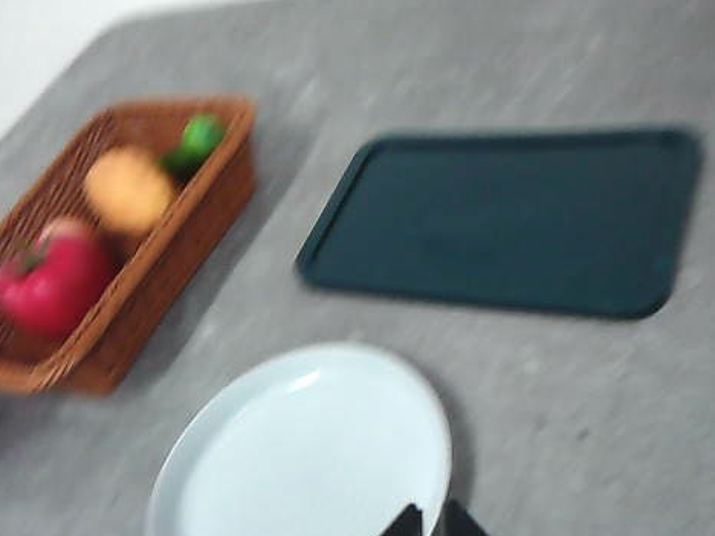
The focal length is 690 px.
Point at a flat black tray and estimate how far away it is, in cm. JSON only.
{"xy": [509, 222], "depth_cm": 46.7}
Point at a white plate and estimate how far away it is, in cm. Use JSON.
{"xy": [295, 486], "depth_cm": 40.2}
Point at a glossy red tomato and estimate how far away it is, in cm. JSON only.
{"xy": [51, 280], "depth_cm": 49.3}
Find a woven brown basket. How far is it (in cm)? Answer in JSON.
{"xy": [158, 254], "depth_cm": 48.6}
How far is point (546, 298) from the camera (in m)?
0.42
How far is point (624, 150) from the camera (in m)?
0.47
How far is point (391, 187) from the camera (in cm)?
53.0
